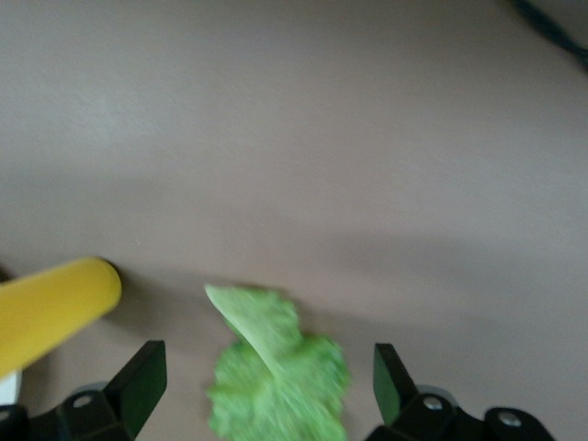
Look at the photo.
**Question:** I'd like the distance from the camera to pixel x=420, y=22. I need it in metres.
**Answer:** 0.265 metres

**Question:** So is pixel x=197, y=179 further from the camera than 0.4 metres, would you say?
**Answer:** no

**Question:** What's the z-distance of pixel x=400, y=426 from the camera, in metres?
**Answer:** 0.093 metres

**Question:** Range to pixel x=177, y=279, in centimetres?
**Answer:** 28.8 centimetres

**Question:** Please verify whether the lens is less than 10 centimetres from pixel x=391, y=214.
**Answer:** no

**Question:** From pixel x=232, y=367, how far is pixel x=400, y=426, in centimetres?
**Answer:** 22.2 centimetres

